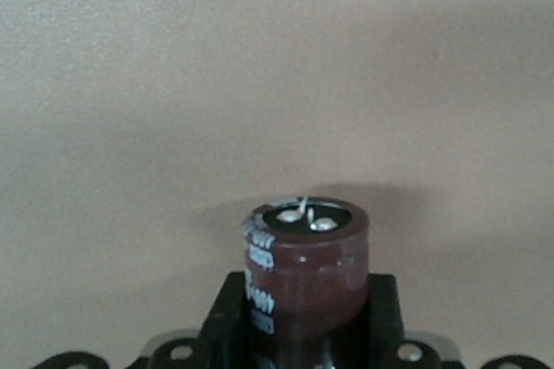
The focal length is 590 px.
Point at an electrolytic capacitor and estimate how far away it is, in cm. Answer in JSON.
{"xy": [305, 301], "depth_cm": 12.9}
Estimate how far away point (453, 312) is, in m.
0.176
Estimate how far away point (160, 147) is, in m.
0.170
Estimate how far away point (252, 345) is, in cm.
14.0
